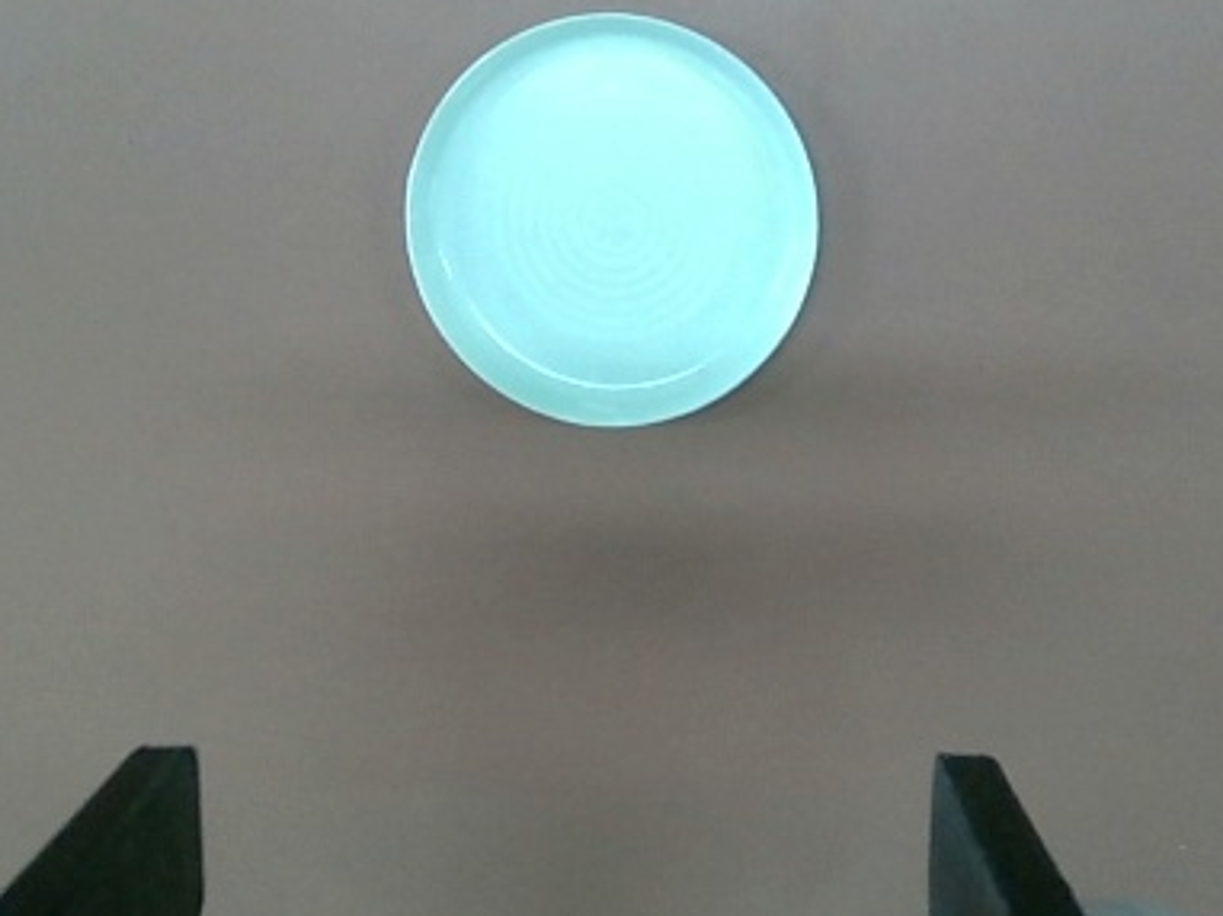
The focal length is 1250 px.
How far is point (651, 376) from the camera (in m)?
0.576
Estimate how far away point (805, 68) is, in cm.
54.9
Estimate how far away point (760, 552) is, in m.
0.589
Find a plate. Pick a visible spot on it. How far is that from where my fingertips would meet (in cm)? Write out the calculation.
Where the fingertips would meet: pixel (569, 781), depth ≈ 16.4 cm
Plate: pixel (613, 184), depth ≈ 56.3 cm
Ahead = object depth - fingertip depth = 56.3 - 16.4 = 39.9 cm
Right of the fingertips ≈ -0.5 cm
Down from the fingertips ≈ -12.0 cm
Straight-line distance = sqrt(ahead^2 + right^2 + down^2) = sqrt(39.9^2 + (-0.5)^2 + (-12.0)^2) = 41.7 cm
